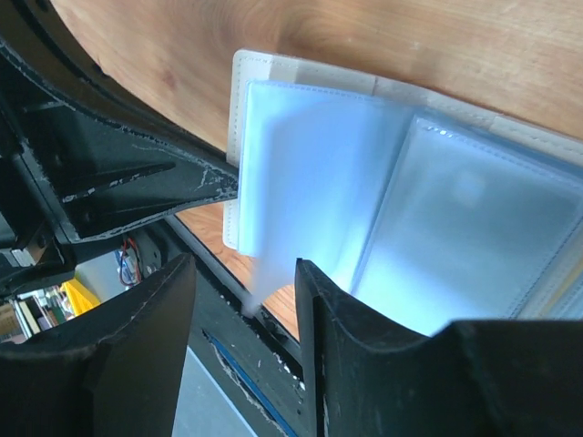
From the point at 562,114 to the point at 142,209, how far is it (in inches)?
6.39

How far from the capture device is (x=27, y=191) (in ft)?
0.491

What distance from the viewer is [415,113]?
14.2 cm

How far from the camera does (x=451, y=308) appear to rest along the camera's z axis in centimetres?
15.7

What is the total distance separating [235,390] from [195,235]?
14.8 centimetres

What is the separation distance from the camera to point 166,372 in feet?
0.339

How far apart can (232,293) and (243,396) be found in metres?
0.100

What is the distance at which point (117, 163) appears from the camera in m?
0.164

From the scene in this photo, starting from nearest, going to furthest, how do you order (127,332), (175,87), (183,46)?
(127,332) → (183,46) → (175,87)

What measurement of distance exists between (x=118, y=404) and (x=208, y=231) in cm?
23.1

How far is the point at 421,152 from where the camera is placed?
14.2cm

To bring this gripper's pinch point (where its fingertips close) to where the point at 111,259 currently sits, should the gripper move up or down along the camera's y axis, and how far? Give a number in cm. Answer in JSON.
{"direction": "down", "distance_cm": 4.0}

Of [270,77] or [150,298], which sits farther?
[270,77]

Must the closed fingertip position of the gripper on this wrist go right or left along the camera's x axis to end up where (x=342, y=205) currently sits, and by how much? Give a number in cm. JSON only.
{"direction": "right", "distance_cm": 4.1}

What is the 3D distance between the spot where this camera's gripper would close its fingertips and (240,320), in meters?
0.172

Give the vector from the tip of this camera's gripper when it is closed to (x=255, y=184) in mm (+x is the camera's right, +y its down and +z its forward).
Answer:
(2, -33, 32)

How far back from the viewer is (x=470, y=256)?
0.145m

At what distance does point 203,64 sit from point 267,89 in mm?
93

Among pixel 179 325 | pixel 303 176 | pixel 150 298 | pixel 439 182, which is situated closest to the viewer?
pixel 150 298

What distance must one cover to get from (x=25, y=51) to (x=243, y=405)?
321mm

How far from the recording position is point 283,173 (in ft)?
0.570

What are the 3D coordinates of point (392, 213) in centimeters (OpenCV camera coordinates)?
(4.0, -0.2, 16.0)

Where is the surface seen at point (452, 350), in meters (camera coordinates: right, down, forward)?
(0.014, 0.012, 0.036)

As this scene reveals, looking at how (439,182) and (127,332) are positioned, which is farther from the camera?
(439,182)

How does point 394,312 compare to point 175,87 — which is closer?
point 394,312

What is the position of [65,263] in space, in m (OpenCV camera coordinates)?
(-0.224, 0.045, 0.368)

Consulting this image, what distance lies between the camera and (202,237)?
30.7 centimetres
